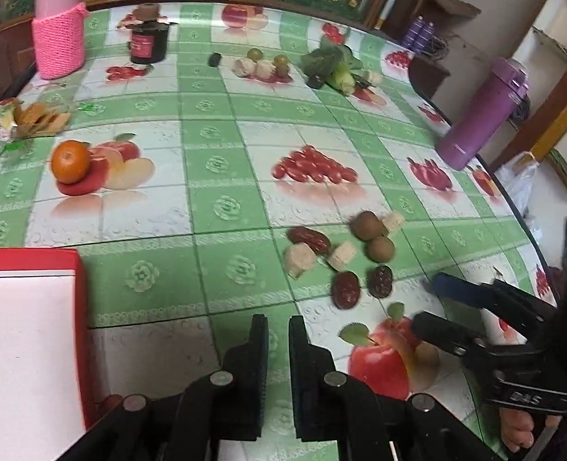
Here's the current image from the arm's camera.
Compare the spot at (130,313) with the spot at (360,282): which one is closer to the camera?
The spot at (130,313) is in front.
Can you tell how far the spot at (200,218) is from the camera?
Its depth is about 20.2 centimetres.
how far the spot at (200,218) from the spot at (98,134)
They're about 14.4 centimetres apart.
